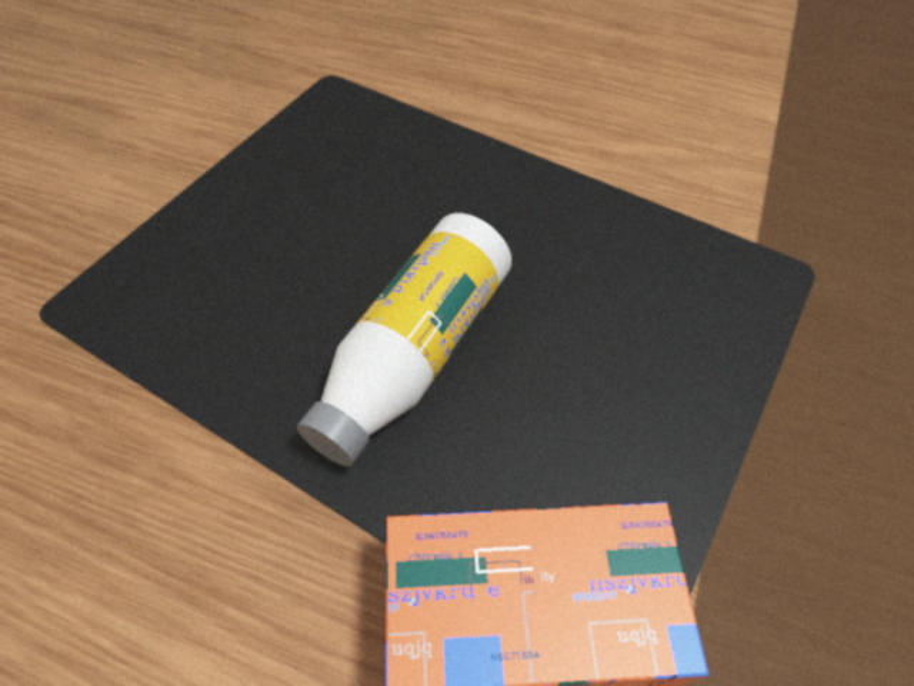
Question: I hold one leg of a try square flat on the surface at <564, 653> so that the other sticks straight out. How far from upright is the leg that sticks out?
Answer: Approximately 0°.

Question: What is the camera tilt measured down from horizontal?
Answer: Approximately 56°.

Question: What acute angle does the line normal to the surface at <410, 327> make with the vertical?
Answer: Approximately 20°.

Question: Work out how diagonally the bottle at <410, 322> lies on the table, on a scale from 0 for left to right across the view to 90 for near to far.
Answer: Approximately 60°.

